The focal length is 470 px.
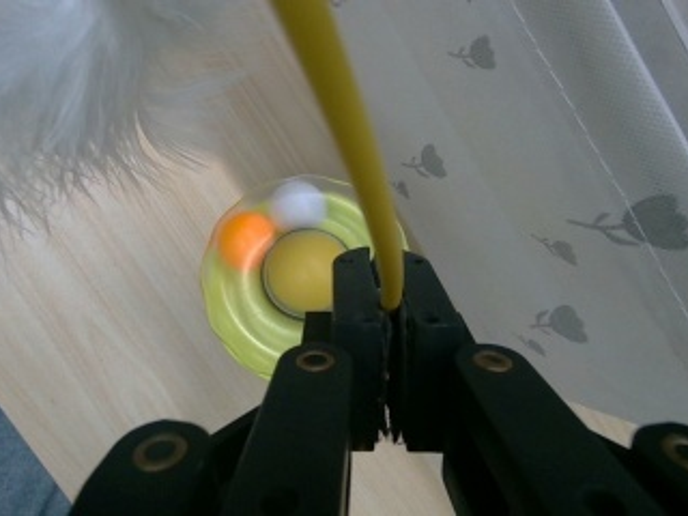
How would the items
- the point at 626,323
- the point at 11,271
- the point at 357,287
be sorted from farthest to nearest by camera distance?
1. the point at 11,271
2. the point at 626,323
3. the point at 357,287

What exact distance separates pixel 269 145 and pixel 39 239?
147 mm

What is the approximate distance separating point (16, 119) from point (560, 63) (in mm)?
284

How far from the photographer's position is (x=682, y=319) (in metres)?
0.15

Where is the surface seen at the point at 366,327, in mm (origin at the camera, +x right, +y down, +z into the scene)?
(4, 12, 83)

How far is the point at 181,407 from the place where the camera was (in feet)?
0.93

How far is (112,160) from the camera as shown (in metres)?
0.28

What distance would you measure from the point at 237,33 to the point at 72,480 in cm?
28.8

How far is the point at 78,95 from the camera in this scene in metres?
0.27

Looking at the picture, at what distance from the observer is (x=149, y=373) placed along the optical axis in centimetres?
27.9

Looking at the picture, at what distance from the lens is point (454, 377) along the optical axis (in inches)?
2.95

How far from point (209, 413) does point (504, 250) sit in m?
0.20

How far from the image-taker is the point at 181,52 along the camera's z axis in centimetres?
28.7

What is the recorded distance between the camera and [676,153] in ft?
0.42

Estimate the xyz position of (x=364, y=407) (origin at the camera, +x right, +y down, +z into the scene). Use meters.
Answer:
(0.004, 0.027, 0.083)

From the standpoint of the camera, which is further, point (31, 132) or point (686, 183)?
point (31, 132)

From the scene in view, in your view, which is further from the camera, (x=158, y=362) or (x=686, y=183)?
(x=158, y=362)
